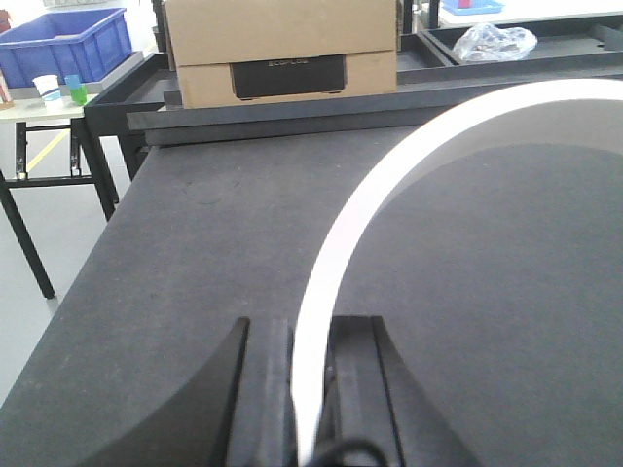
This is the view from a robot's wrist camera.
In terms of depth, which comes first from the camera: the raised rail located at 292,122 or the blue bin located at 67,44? The raised rail
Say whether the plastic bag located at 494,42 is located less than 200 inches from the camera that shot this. Yes
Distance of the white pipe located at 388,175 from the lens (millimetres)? Approximately 119 millimetres
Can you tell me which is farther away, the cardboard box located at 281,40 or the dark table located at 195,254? The cardboard box
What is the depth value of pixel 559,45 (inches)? Approximately 73.4 inches
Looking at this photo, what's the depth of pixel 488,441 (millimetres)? Approximately 424 millimetres
